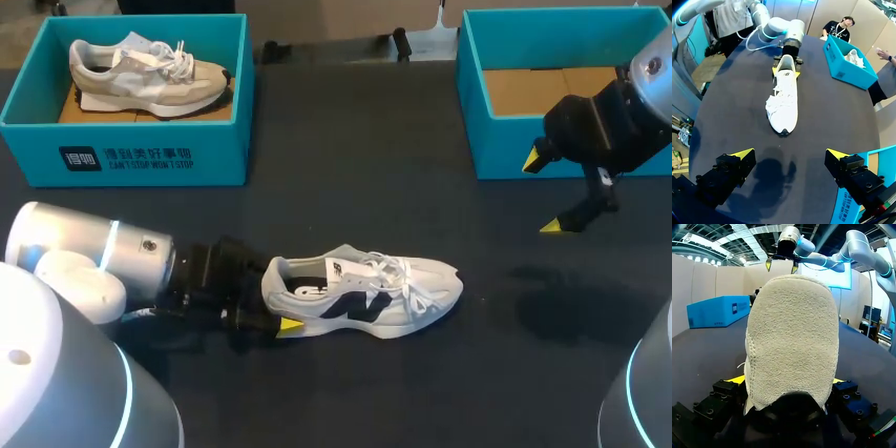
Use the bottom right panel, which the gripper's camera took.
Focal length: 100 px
In camera coordinates, the shoe @ (791,341) has a depth of 5.7 centimetres.
In camera coordinates, the point at (864,370) has a depth of 14.6 centimetres.
In camera coordinates, the point at (709,330) has a depth of 34.4 centimetres.
In camera coordinates, the point at (726,326) has a depth of 39.5 centimetres.
